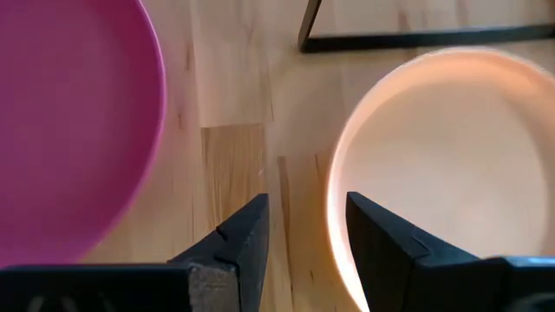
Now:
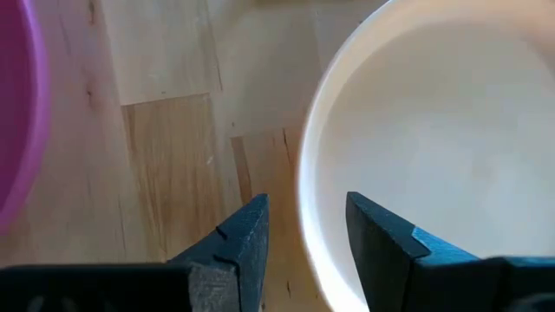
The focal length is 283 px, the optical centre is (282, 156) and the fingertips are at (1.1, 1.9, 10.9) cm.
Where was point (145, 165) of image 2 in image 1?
[213, 173]
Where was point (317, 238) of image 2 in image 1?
[339, 240]
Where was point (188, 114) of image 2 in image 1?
[247, 137]
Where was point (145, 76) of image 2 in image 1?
[219, 107]
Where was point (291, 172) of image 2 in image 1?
[321, 187]
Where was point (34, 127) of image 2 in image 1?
[156, 140]
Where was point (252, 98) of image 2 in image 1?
[294, 129]
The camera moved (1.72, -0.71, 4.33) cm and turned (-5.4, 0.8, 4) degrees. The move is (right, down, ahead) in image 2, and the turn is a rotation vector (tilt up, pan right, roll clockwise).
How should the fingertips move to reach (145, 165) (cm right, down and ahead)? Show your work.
In image 1: (213, 173)
Lens distortion: small
Corrected for the turn = (213, 173) rotated by (5.4, -0.8, -4) degrees = (209, 151)
Disparity in x = 209 - 145 = 64 px
Pixels from centre = 209 - 282 = -73 px
Depth = (focal length * move right - pixels from centre * move ahead) / disparity = (283 * 1.72 - (-73) * 4.33) / 64 = (486.76 - (-316.09)) / 64 = 802.85 / 64 = 12.5 cm
Right of the camera = (x - centre x) * depth / focal length = (145 - 282) * 12.5 / 283 = -6.1 cm
Down from the camera = (y - centre y) * depth / focal length = (165 - 156) * 12.5 / 283 = 0.4 cm
From the fingertips = (right, down, depth) - fingertips = (-6.1, 0.4, 12.5) - (1.1, 1.9, 10.9) = (-7.2, -1.5, 1.6) cm
Would closing now pinch that exact spot? no
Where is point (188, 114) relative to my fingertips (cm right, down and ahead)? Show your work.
In image 1: (247, 137)
Lens distortion: small
Corrected for the turn = (247, 137) rotated by (5.4, -0.8, -4) degrees = (240, 113)
Disparity in x = 240 - 188 = 52 px
Pixels from centre = 240 - 282 = -42 px
Depth = (focal length * move right - pixels from centre * move ahead) / disparity = (283 * 1.72 - (-42) * 4.33) / 52 = (486.76 - (-181.86)) / 52 = 668.62 / 52 = 12.9 cm
Right of the camera = (x - centre x) * depth / focal length = (188 - 282) * 12.9 / 283 = -4.3 cm
Down from the camera = (y - centre y) * depth / focal length = (114 - 156) * 12.9 / 283 = -1.9 cm
From the fingertips = (right, down, depth) - fingertips = (-4.3, -1.9, 12.9) - (1.1, 1.9, 10.9) = (-5.4, -3.8, 2.0) cm
Would closing now pinch that exact spot? no
